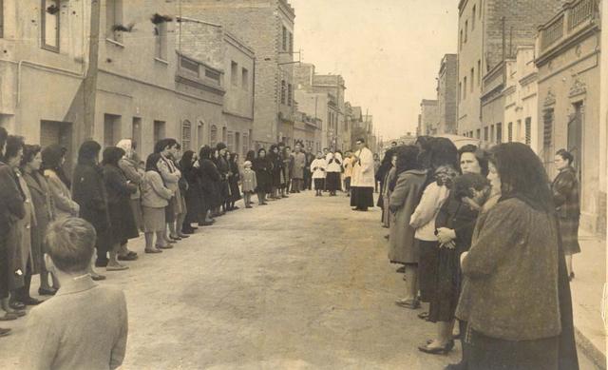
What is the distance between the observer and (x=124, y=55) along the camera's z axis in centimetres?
1631

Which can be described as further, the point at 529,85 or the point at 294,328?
the point at 529,85

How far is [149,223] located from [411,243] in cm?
494

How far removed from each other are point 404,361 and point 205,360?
154cm

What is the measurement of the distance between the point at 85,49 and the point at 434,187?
1015 cm

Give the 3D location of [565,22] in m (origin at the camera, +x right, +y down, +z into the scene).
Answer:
(5.38, -3.34, 14.01)

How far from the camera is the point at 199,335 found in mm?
5902

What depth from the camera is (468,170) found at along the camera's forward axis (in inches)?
220

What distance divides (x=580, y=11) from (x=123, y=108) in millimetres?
10262

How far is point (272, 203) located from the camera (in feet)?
67.1

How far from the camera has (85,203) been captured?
8.37 meters

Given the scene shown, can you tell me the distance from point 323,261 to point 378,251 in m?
1.43

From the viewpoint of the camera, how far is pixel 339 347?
5.61 m

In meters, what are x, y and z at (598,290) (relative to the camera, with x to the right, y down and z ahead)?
(3.20, 1.15, 7.41)

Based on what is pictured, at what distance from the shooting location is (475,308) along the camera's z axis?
3.86m

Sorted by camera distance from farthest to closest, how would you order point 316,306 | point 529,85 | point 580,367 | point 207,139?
point 207,139 → point 529,85 → point 316,306 → point 580,367

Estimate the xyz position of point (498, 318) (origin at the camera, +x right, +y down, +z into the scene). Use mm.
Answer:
(1067, 730, 3742)

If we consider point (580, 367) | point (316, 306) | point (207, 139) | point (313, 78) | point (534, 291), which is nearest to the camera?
point (534, 291)

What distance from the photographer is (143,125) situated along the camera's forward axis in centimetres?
1783

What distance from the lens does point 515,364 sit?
3.72 meters

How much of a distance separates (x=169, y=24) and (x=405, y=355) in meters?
17.4

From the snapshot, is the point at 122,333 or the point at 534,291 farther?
the point at 534,291
